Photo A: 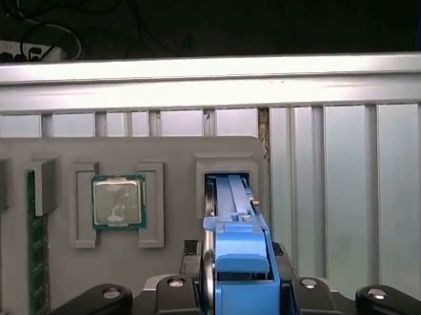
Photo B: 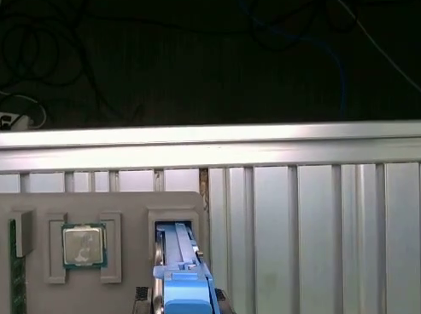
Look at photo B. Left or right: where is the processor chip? left
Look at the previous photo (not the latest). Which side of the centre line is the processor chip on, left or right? left
